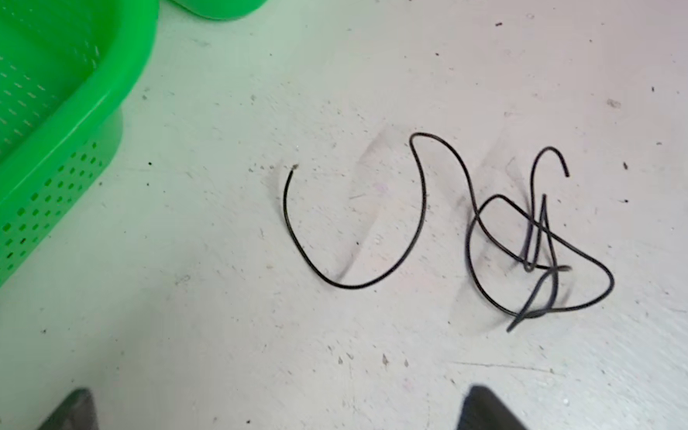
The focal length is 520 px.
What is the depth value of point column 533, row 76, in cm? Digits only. 32.0
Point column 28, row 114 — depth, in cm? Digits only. 26.3
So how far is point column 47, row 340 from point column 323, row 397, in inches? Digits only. 5.0
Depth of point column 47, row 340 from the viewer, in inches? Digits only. 9.2
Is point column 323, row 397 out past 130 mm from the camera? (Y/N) Y
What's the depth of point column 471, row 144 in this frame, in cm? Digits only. 29.8
